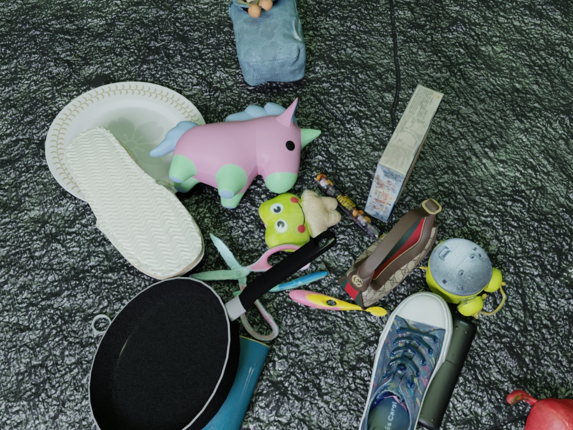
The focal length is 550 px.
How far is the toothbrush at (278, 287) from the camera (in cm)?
75.8
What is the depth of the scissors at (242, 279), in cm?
74.5
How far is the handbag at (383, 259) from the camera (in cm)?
71.3
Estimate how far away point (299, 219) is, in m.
0.768
